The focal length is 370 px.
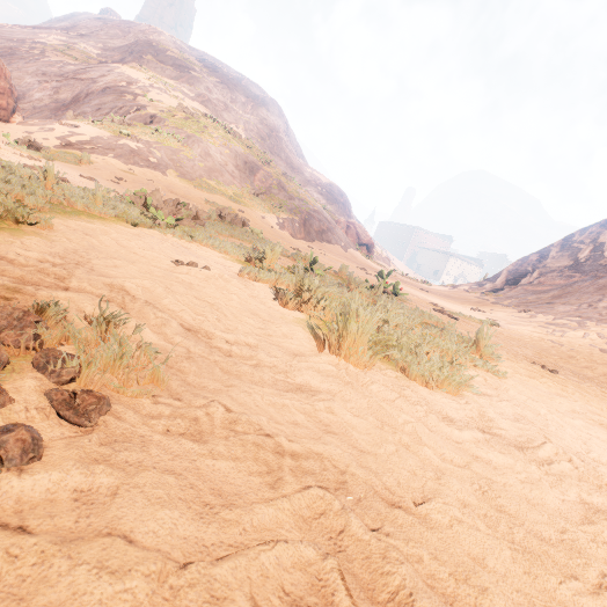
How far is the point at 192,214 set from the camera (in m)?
6.87

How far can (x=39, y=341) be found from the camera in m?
1.31

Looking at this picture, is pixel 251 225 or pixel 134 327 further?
pixel 251 225

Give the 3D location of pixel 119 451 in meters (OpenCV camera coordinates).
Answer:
(-0.50, 0.40, 1.01)

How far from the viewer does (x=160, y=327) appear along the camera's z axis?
1.94 m

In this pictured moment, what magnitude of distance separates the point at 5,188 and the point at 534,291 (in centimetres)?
2714

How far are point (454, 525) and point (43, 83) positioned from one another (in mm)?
41851

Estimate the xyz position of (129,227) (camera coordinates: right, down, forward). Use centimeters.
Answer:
(-237, -103, 483)

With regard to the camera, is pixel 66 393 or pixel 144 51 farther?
pixel 144 51

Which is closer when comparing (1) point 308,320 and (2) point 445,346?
(1) point 308,320

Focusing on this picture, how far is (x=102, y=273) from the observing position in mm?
2490

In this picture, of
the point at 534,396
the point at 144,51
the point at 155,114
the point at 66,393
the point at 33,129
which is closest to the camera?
the point at 66,393

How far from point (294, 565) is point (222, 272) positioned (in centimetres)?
346

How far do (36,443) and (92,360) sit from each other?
51 centimetres

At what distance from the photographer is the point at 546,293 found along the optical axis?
73.3 feet

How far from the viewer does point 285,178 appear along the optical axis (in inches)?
1236

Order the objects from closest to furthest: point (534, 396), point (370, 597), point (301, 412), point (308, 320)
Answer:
1. point (370, 597)
2. point (301, 412)
3. point (308, 320)
4. point (534, 396)

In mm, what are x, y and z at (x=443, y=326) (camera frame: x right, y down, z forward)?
(2372, 367, 6542)

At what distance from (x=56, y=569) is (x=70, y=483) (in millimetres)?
221

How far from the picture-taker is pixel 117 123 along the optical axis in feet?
61.9

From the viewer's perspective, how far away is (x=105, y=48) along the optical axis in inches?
1964

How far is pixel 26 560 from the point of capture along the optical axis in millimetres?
665

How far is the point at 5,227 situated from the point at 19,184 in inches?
81.9
